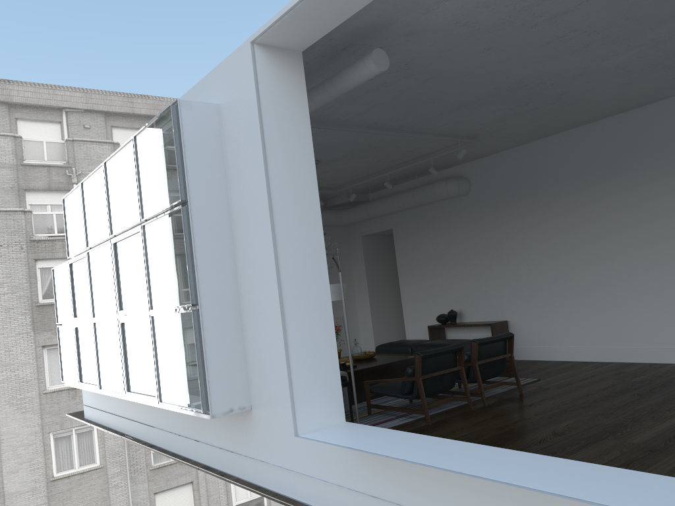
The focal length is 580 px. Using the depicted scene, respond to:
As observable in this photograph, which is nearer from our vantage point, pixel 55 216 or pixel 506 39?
pixel 506 39

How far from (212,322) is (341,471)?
1.46 m

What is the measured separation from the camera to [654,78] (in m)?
6.22

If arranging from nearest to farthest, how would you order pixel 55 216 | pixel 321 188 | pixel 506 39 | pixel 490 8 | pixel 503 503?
pixel 503 503 < pixel 490 8 < pixel 506 39 < pixel 321 188 < pixel 55 216

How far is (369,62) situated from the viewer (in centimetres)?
392

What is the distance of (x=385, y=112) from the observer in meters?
6.32

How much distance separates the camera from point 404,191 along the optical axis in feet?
33.8

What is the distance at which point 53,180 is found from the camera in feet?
47.0

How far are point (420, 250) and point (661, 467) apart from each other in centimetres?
697

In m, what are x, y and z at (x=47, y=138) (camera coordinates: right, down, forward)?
(-7.12, -2.83, 14.37)

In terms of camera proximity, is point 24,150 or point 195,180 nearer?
point 195,180

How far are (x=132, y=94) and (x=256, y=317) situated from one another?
13.4 metres

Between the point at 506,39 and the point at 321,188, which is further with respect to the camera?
the point at 321,188

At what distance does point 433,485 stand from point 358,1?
2.53 metres

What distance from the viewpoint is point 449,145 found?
821 cm

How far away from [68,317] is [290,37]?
76.4ft

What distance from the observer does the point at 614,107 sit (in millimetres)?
7246

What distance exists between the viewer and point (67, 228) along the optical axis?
1715 centimetres

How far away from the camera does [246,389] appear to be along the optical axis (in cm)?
440

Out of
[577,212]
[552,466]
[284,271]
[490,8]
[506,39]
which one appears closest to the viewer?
[552,466]

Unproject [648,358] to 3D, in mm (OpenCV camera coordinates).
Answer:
(3959, 1339, 7446)

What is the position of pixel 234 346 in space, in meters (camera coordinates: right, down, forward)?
(-0.77, 0.70, 4.39)

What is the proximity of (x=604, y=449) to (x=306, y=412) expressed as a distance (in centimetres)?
236
